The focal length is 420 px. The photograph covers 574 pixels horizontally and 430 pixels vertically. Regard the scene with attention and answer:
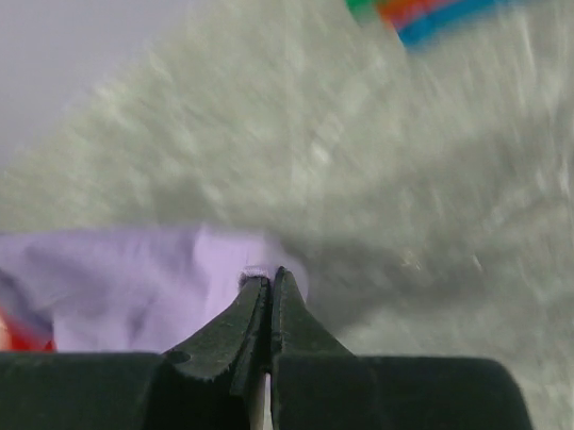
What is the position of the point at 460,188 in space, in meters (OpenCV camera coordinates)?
(0.151, -0.023, 0.364)

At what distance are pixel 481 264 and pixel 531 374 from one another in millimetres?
91

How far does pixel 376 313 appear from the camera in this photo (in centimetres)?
38.8

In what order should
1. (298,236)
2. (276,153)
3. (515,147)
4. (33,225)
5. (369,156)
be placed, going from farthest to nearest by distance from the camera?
(33,225) → (276,153) → (298,236) → (369,156) → (515,147)

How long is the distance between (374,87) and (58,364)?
1.393ft

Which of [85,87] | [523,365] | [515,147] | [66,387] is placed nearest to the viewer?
[66,387]

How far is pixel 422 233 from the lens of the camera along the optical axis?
37.6 centimetres

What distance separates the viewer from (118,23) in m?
0.566

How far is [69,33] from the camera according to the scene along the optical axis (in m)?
0.563

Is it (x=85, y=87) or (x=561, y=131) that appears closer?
(x=561, y=131)

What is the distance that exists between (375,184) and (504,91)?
0.443 feet

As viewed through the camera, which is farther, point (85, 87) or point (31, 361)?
point (85, 87)

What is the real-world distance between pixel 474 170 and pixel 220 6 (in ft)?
1.281

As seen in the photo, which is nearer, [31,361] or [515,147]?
[31,361]

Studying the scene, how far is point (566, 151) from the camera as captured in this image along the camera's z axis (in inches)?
12.83

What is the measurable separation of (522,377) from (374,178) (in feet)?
0.688

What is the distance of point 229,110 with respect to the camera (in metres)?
0.520

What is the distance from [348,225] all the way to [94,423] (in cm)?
39.3

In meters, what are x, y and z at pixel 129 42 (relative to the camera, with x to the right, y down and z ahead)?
(-0.224, -0.246, 0.600)

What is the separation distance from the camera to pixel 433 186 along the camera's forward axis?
1.235 feet

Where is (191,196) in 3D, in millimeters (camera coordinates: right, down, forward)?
(-122, -24, 536)

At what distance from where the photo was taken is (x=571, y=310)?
310 millimetres

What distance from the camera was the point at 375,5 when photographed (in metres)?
0.370
